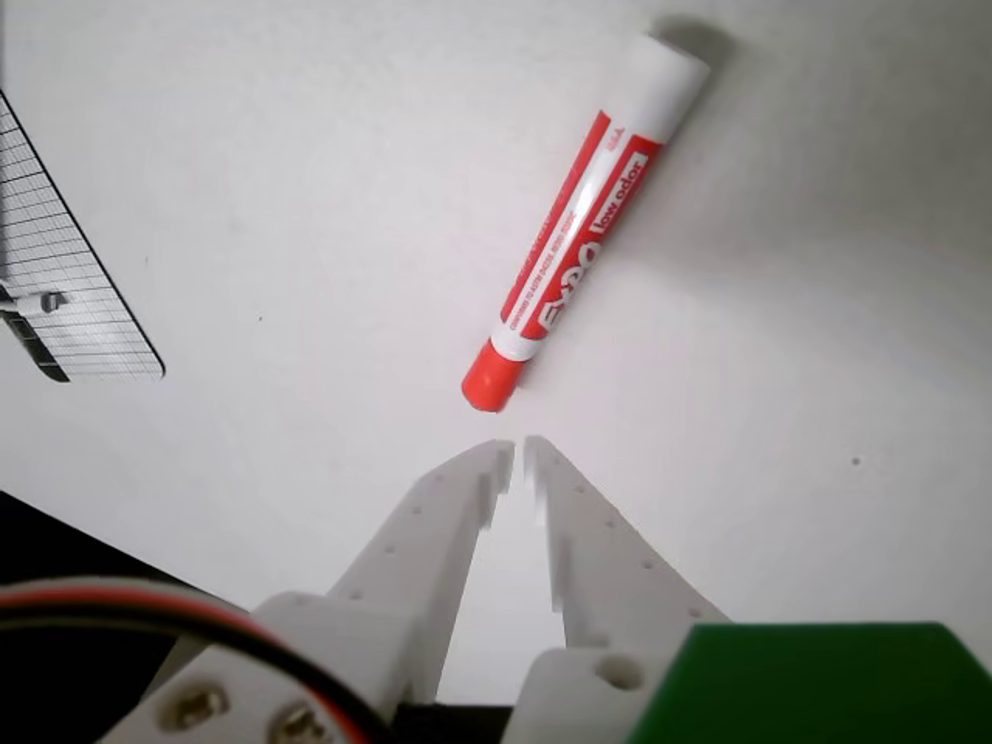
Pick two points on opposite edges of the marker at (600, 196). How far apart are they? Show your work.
Physical size ≈ 10.0 cm
Opposite edges: (493, 410), (676, 46)
Size in the image = √((676 - 493)² + (410 - 46)²) = 407 px
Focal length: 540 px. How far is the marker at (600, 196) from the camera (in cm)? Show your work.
Distance from the camera = focal length · physical size / size in the image = 540 · 10.0 / 407 = 13.3 cm
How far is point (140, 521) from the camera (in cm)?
29.2
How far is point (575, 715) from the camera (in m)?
0.060
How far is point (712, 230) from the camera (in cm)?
13.2
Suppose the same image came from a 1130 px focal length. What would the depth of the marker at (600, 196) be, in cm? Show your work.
Distance from the camera = focal length · physical size / size in the image = 1130 · 10.0 / 407 = 27.8 cm
